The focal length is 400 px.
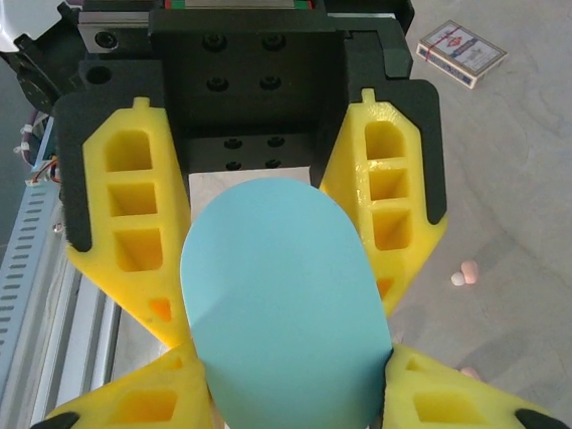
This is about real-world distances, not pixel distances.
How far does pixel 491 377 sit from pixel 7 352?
0.429 meters

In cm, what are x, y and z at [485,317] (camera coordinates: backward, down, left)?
(-34.0, 9.1, -17.4)

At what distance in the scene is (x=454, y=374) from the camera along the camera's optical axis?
73mm

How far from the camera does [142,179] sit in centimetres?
9.4

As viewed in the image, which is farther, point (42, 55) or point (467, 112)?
point (467, 112)

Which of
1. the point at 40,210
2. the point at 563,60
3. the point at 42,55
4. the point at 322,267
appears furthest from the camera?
the point at 563,60

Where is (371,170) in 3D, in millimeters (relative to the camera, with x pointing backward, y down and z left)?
(-101, -11, -22)

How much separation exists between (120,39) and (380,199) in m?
0.084

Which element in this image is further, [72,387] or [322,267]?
[72,387]

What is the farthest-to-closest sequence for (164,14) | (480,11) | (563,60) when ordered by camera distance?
1. (480,11)
2. (563,60)
3. (164,14)

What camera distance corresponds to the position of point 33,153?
1.575 feet

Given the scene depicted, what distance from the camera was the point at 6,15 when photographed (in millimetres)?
311

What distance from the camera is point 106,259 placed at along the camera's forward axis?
0.297ft

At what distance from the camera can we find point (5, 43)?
1.065 feet

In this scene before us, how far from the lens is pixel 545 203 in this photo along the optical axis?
0.388m

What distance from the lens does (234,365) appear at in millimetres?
78

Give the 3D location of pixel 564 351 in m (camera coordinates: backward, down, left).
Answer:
(-0.321, 0.114, -0.232)

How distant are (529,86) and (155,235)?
0.512m

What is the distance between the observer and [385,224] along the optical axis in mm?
105

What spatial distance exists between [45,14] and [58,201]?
0.194 m

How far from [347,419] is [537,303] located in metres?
0.353

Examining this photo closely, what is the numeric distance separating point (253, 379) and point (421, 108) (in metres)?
0.080

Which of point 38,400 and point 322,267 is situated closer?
point 322,267
